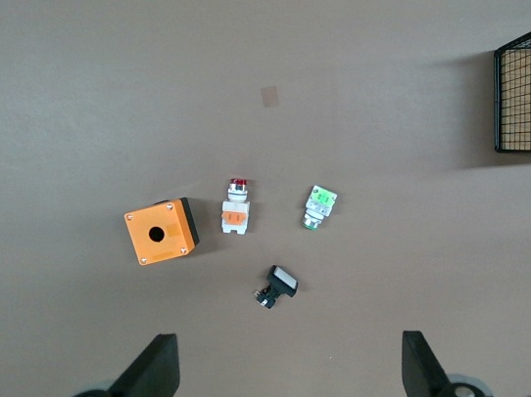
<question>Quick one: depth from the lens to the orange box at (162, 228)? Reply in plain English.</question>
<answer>The camera sees the orange box at (162, 228) at a depth of 52.4 cm.</answer>
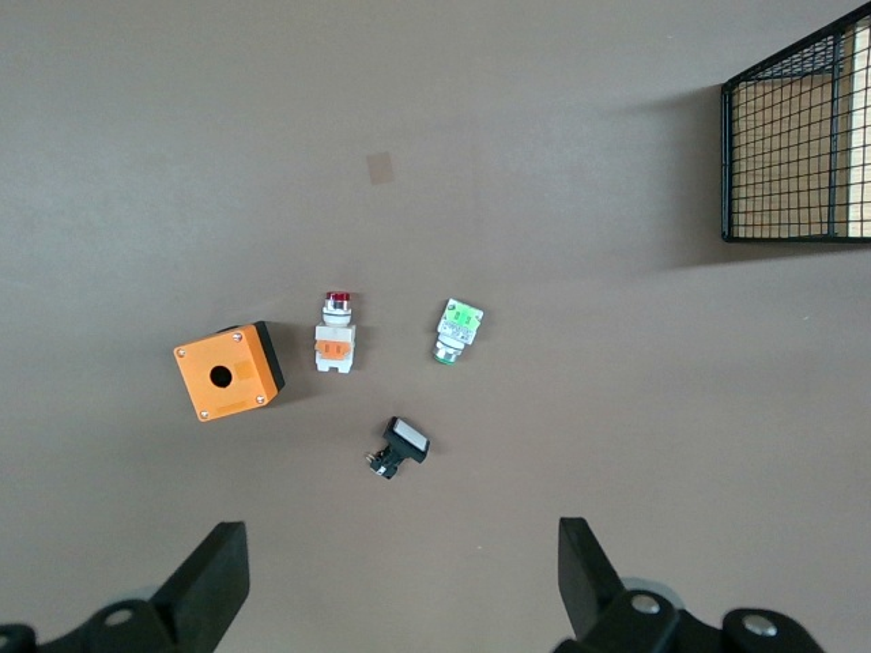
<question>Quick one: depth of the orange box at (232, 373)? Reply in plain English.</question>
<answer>The camera sees the orange box at (232, 373) at a depth of 50.2 cm.</answer>
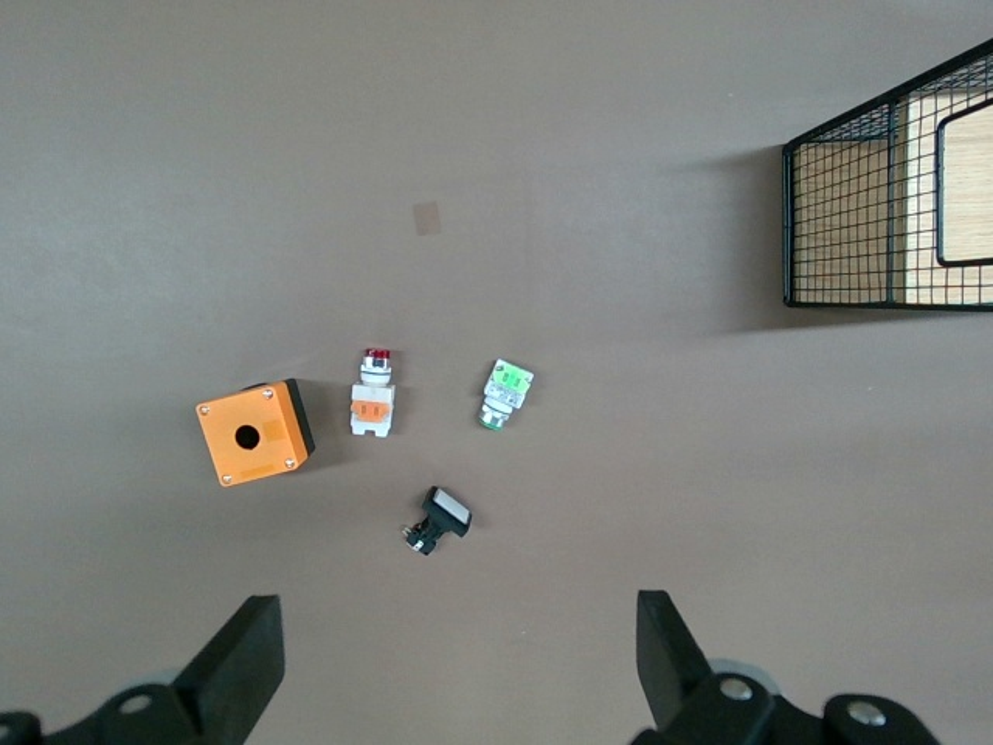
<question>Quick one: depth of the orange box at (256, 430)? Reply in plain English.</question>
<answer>The camera sees the orange box at (256, 430) at a depth of 52.6 cm.</answer>
